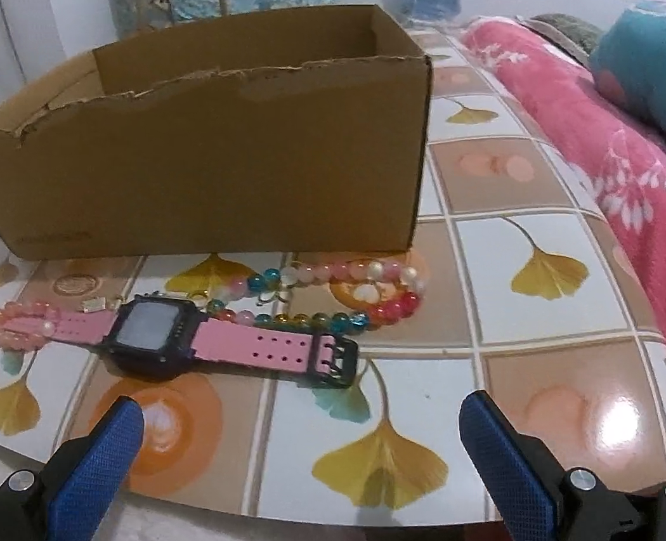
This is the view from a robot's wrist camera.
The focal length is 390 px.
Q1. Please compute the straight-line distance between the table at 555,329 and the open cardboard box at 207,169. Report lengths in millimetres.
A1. Around 195 millimetres, point to point.

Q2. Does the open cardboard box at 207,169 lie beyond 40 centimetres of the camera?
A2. nope

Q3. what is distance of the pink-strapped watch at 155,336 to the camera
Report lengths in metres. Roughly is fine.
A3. Close to 0.17 metres.

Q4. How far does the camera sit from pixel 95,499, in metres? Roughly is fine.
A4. It's roughly 0.07 metres from the lens.

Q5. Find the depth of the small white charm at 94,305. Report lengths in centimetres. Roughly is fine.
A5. I'd say 20 centimetres.

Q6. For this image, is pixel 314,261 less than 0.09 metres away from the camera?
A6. nope

